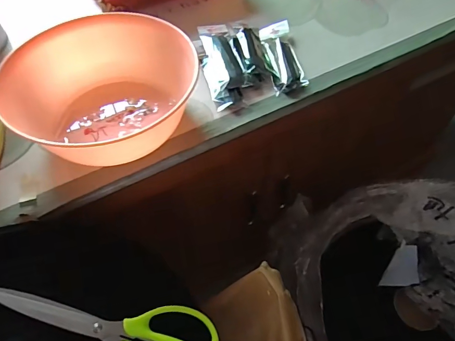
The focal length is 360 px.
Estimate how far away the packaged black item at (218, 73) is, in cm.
54.7
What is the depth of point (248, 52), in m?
0.552
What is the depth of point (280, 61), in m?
0.558
